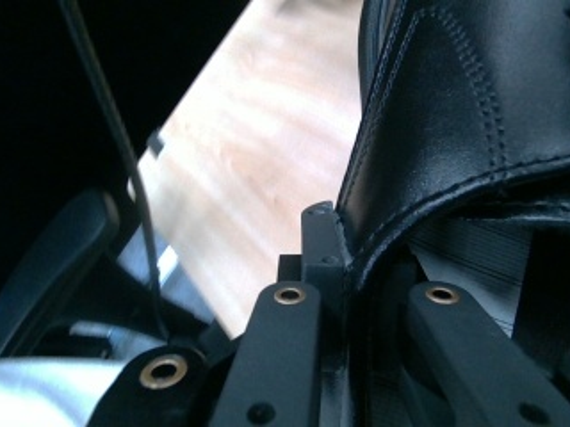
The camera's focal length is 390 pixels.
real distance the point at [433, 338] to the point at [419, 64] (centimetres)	6.5
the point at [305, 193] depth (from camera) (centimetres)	37.4
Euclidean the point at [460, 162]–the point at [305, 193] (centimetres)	29.8
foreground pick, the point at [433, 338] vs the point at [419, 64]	point at [433, 338]
